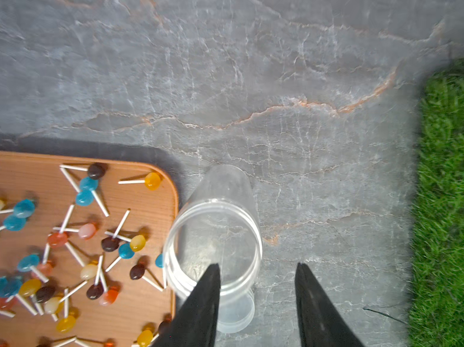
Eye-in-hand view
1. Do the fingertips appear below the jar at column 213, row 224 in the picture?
Yes.
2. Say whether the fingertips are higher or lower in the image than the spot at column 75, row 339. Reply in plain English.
In the image, the fingertips appear higher than the spot at column 75, row 339.
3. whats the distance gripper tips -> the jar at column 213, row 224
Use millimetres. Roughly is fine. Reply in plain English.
137 mm, roughly.
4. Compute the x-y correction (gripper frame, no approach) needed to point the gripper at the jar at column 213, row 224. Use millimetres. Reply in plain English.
Shift 49 mm left and 68 mm down.
